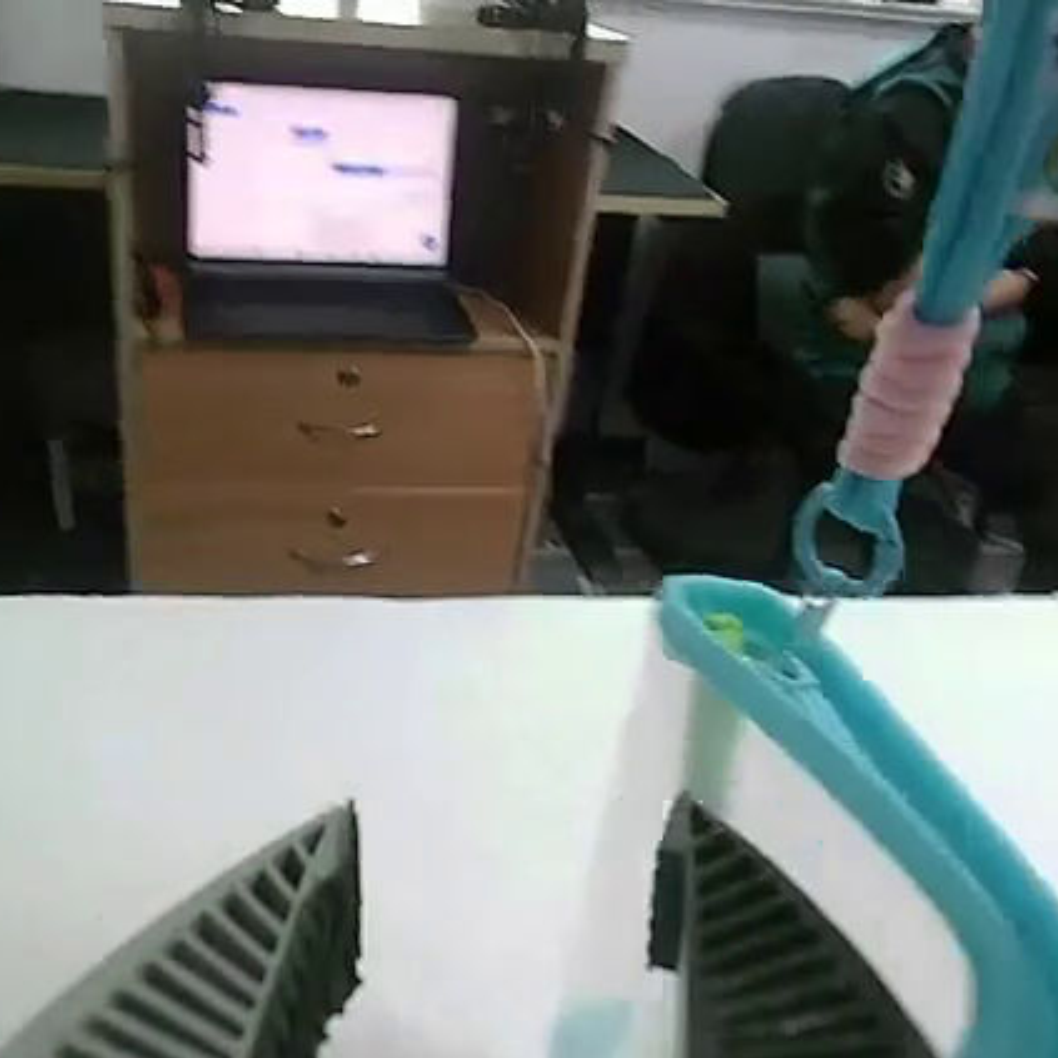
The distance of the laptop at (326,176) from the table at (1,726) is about 1.08m.
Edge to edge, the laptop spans 0.33m.
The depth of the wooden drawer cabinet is 1.37m.
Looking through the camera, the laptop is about 1.40m away.
